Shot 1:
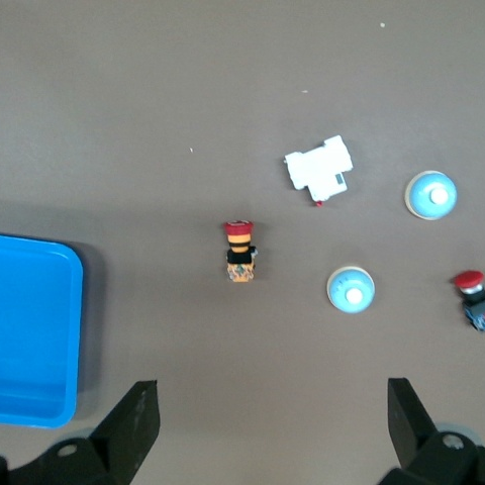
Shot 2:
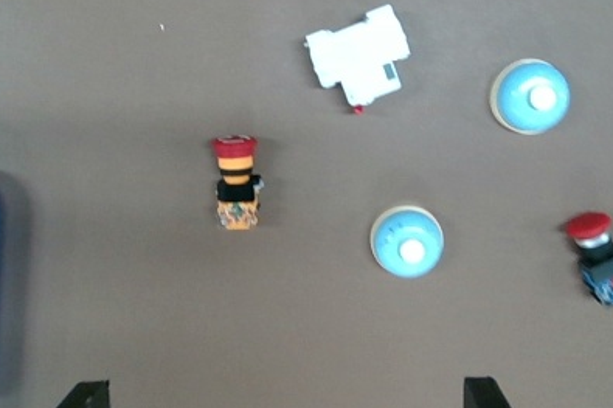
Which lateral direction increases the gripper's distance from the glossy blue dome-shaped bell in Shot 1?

Left

